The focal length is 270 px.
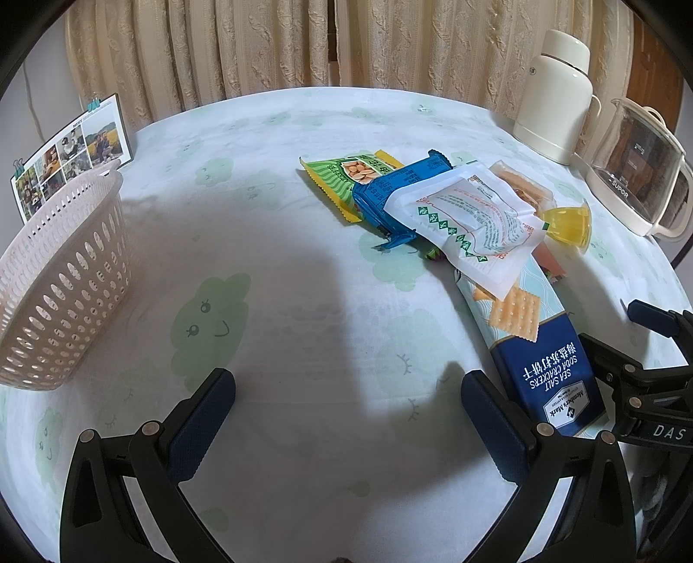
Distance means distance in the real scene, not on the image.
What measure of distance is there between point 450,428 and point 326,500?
6.1 cm

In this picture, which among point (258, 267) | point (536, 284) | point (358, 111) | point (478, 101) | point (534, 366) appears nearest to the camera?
point (534, 366)

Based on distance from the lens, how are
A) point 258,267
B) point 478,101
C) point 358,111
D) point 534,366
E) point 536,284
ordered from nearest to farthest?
point 534,366
point 536,284
point 258,267
point 358,111
point 478,101

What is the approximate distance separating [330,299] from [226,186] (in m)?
0.162

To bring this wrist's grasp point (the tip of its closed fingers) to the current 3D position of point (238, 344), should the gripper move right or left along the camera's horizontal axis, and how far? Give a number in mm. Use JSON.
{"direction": "left", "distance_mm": 54}

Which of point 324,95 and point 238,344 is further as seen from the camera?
point 324,95

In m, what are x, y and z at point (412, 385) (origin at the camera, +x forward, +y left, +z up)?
(0.113, -0.029, -0.041)

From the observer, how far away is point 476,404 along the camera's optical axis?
0.301ft

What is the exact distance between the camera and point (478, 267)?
12.0cm

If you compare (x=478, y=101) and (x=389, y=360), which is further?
(x=478, y=101)

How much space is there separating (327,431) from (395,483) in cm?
3.6

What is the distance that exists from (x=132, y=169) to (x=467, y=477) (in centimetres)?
50.6

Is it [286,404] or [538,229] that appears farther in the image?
[538,229]

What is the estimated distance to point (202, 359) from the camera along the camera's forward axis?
118mm

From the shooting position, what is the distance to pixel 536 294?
0.116 meters

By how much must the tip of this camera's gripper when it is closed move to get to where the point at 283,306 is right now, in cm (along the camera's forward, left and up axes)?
(0.6, 3.3, 2.8)

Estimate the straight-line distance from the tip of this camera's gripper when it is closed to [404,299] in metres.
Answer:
0.045

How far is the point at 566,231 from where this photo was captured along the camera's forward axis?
166 millimetres

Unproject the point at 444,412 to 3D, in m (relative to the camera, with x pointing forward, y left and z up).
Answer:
(0.105, -0.043, -0.053)

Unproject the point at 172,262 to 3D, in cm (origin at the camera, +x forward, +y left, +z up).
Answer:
(15.7, 12.1, 2.2)

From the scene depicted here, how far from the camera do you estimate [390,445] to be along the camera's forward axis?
0.097 metres

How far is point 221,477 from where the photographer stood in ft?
0.279

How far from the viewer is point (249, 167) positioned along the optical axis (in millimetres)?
233

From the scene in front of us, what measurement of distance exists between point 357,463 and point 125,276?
17.4 cm

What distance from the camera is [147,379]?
0.355 feet

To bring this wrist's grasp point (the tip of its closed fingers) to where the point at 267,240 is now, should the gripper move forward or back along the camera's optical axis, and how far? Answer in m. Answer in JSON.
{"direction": "forward", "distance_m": 0.037}

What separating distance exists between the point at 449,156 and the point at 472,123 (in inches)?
7.95
